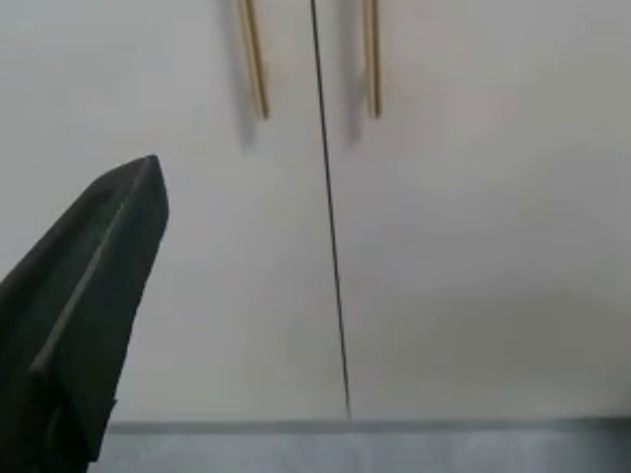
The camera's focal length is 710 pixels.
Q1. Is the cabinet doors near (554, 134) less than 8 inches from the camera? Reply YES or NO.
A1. NO.

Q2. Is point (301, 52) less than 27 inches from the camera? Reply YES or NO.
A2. YES.

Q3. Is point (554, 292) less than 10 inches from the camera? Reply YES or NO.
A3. NO.

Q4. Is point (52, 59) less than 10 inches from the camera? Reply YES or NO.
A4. NO.

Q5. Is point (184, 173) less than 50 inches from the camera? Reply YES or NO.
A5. YES.

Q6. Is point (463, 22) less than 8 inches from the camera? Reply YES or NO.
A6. NO.

